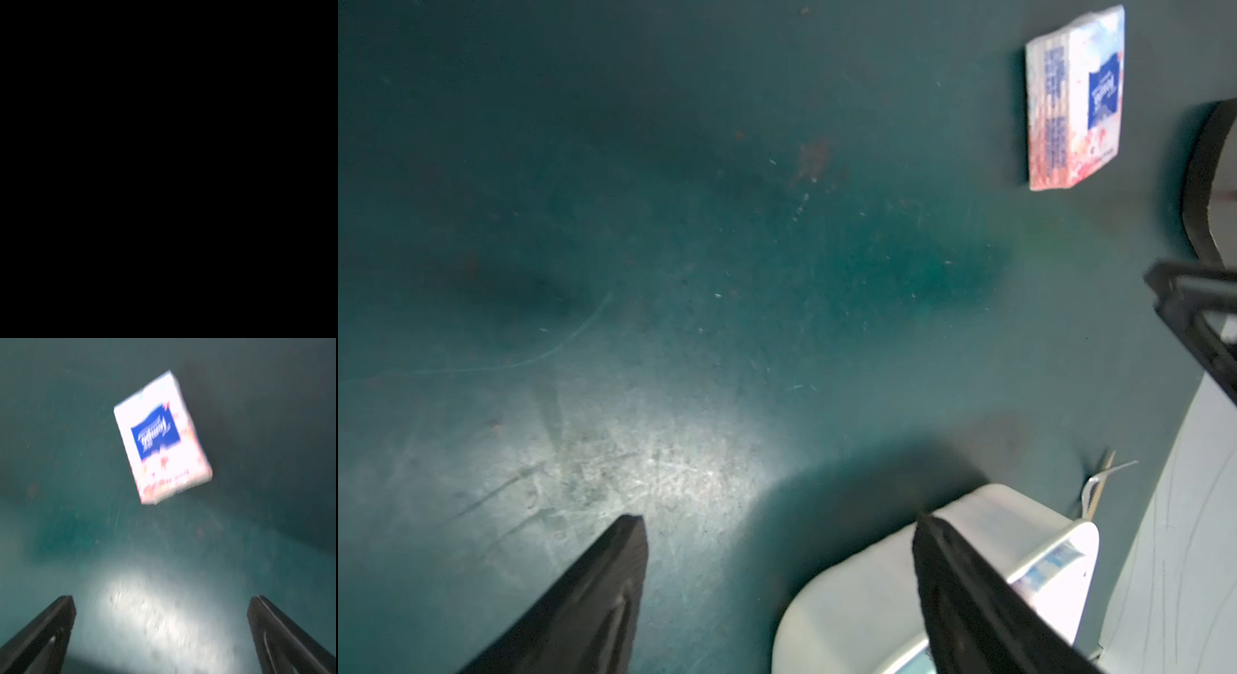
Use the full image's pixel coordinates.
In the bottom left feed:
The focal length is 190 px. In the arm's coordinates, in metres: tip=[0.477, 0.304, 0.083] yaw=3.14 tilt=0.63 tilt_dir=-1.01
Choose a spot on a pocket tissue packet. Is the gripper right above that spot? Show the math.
Pocket tissue packet: at (161, 437)
Spot straight below the gripper: (189, 573)
Offset right in the image ≈ -0.012 m
Offset up in the image ≈ 0.097 m
Image right, in the arm's axes = (cos(yaw), sin(yaw)) = (cos(3.14), sin(3.14)) = (-1.000, 0.002)
Image up, in the arm's axes = (-sin(yaw), cos(yaw)) = (-0.002, -1.000)
Move = offset right × image right + offset up × image up = -0.012 × (-1.000, 0.002) + 0.097 × (-0.002, -1.000) = (0.012, -0.097) m
Target = tip + move = (0.477, 0.304) + (0.012, -0.097) = (0.489, 0.207) m
Length of the move = √(0.012² + (-0.097)²) = 0.098 m
Lined up (within 0.02 m)? 0.098 ≥ 0.02, so no
